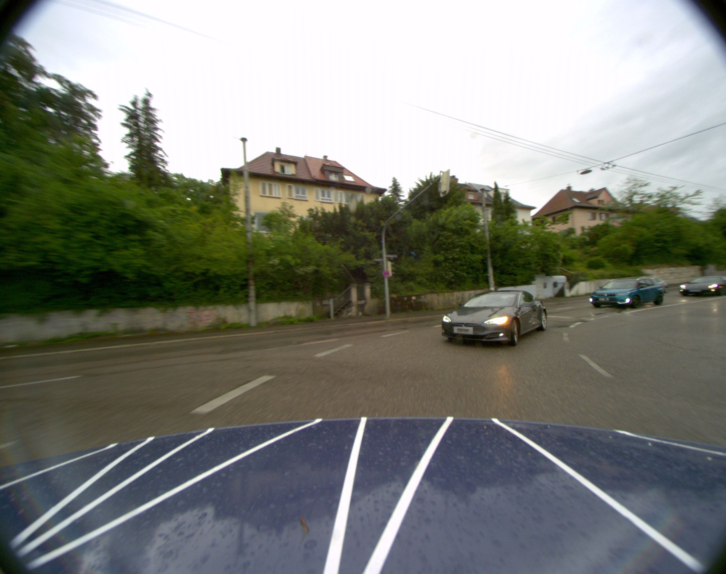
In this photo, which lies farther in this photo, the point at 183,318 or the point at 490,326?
the point at 183,318

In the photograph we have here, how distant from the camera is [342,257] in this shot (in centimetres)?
1500

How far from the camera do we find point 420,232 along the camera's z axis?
1856 centimetres

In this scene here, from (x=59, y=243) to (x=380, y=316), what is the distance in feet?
46.0

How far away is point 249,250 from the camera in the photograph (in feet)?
40.8

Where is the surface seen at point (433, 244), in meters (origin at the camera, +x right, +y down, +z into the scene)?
(5.25, -3.41, 19.31)

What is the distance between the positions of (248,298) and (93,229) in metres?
5.95

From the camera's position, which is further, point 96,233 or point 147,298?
point 147,298

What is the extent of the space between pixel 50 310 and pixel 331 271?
35.9 feet

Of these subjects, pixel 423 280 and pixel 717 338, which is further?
pixel 423 280

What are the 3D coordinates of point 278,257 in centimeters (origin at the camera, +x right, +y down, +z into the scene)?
(-433, -163, 1285)

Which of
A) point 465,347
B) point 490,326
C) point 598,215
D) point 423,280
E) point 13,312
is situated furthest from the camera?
point 598,215

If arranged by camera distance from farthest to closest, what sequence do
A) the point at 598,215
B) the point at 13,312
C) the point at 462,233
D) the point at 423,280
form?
1. the point at 598,215
2. the point at 462,233
3. the point at 423,280
4. the point at 13,312

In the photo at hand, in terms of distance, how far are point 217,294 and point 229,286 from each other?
726 mm

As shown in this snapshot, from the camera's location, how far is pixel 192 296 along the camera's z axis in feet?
37.4

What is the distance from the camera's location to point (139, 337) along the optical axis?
10522 mm

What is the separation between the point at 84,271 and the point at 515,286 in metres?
25.8

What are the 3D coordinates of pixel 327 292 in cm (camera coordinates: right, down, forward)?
(-231, 16, 1601)

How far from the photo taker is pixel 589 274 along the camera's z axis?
28.4 meters

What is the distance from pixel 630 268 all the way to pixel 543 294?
17.4m

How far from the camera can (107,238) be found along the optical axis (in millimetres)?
9310

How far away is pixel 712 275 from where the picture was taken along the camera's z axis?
34120 millimetres

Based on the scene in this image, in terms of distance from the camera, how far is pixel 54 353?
8066 millimetres
